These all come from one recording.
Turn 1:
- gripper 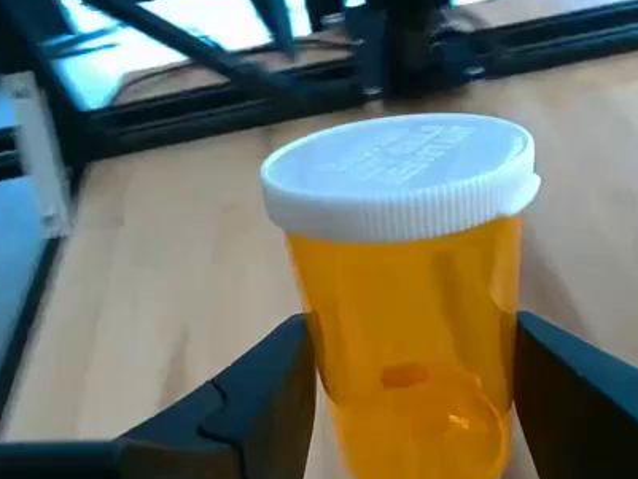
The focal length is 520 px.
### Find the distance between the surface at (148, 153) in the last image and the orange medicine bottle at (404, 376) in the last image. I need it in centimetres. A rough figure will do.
approx. 52 cm

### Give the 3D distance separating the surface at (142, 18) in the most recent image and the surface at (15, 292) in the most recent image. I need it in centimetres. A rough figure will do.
approx. 26 cm

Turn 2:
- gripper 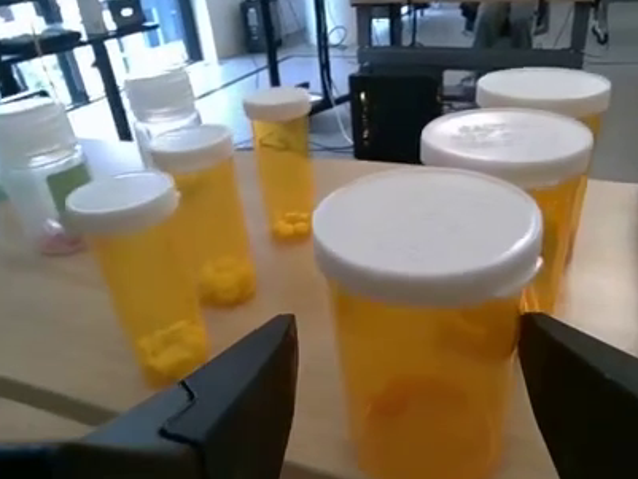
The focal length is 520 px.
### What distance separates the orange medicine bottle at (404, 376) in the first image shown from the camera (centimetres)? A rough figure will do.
approx. 9 cm

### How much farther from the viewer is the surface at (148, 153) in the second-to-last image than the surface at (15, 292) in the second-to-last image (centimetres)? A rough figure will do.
approx. 10 cm

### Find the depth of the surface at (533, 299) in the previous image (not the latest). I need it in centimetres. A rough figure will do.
approx. 35 cm

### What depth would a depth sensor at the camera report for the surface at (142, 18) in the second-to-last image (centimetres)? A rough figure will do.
approx. 47 cm

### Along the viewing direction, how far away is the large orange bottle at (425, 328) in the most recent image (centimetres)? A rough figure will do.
approx. 9 cm

